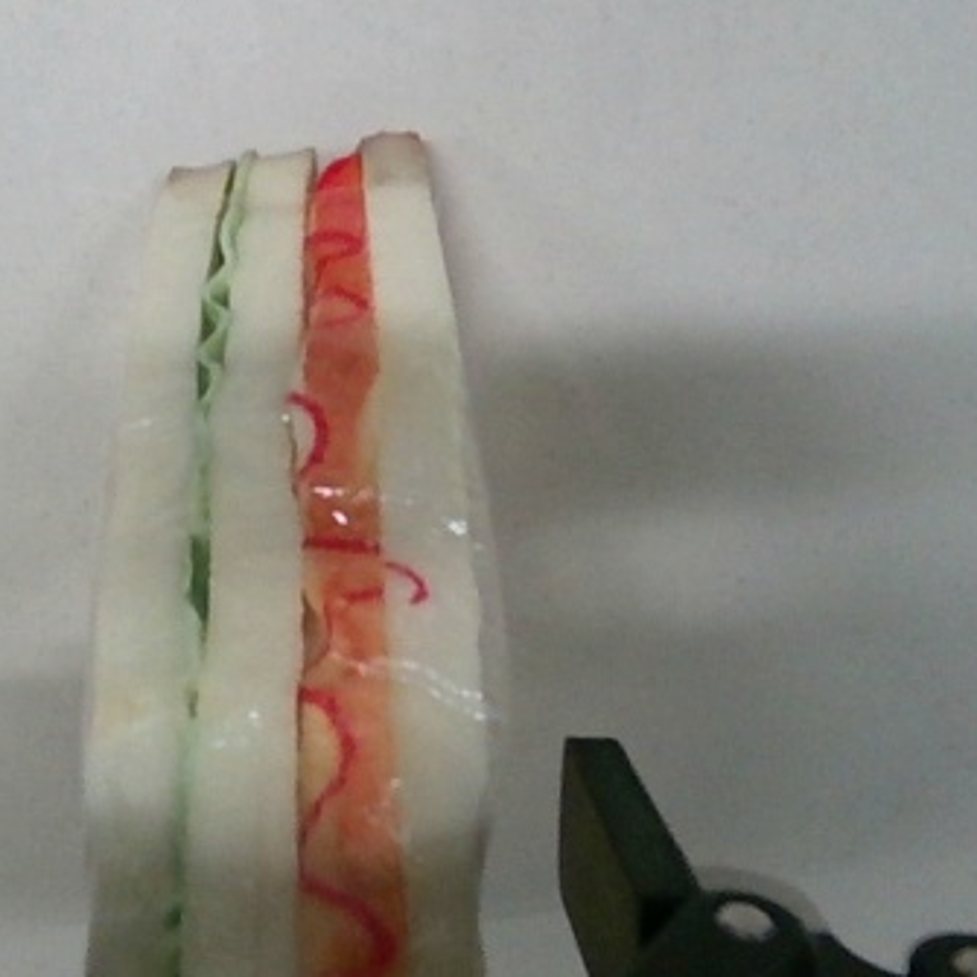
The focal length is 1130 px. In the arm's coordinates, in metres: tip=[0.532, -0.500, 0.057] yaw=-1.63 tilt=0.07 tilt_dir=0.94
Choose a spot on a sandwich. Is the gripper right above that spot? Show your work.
Sandwich: pixel (301, 608)
Where the gripper would land: (239, 753)
Error right in the image ≈ 0.011 m
Error up in the image ≈ 0.030 m
Image right, in the arm's axes = (cos(yaw), sin(yaw)) = (cos(-1.63), sin(-1.63)) = (-0.059, -0.998)
Image up, in the arm's axes = (-sin(yaw), cos(yaw)) = (0.998, -0.059)
Move = error right × image right + error up × image up = 0.011 × (-0.059, -0.998) + 0.030 × (0.998, -0.059) = (0.029, -0.013) m
Target = tip + move = (0.532, -0.500) + (0.029, -0.013) = (0.561, -0.513) m
Distance to move = √(0.029² + (-0.013)²) = 0.032 m
Lined up (within 0.02 m)? 0.032 ≥ 0.02, so no
